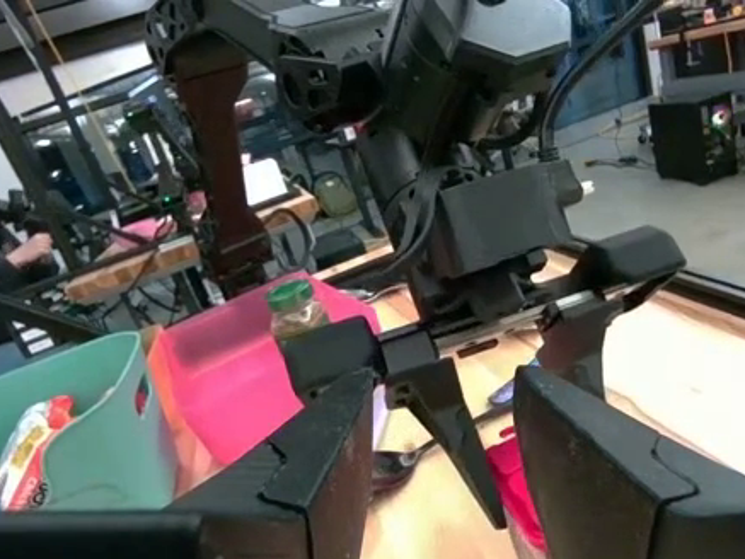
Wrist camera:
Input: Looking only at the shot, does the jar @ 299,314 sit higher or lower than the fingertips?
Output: higher
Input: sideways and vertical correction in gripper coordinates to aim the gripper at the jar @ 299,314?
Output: left: 103mm; down: 128mm
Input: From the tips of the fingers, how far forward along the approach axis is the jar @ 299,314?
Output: 365mm
